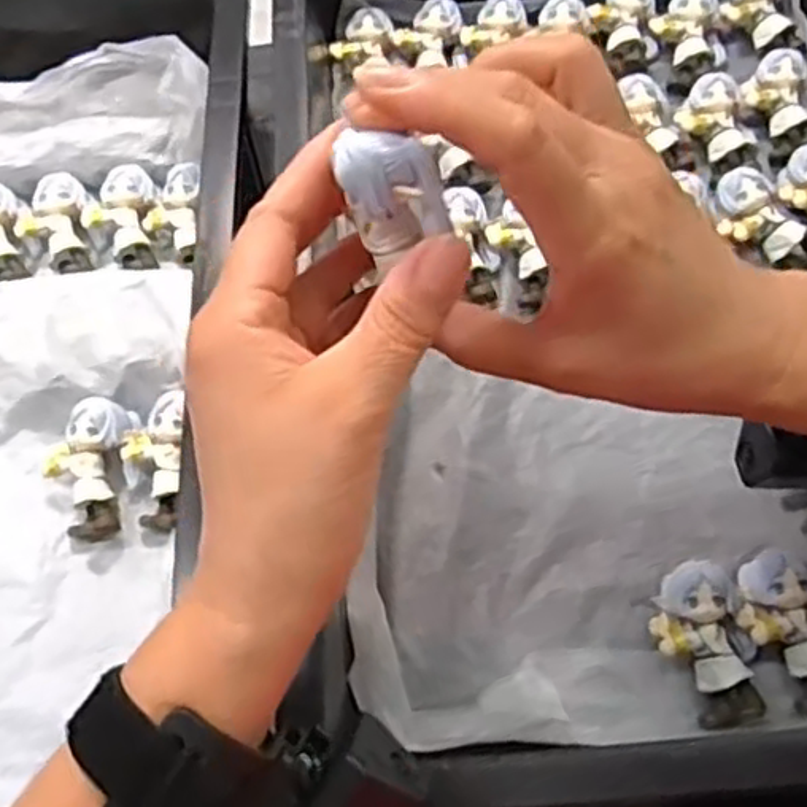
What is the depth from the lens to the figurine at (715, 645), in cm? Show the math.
Opposite edges: (679, 565), (724, 729)
True size across the line of sight ≈ 7.0 cm
Size in the image = √((724 - 679)² + (729 - 565)²) = 170 px
Focal length ≈ 940 px
Depth = focal length · true size / size in the image = 940 · 7.0 / 170 = 38.7 cm
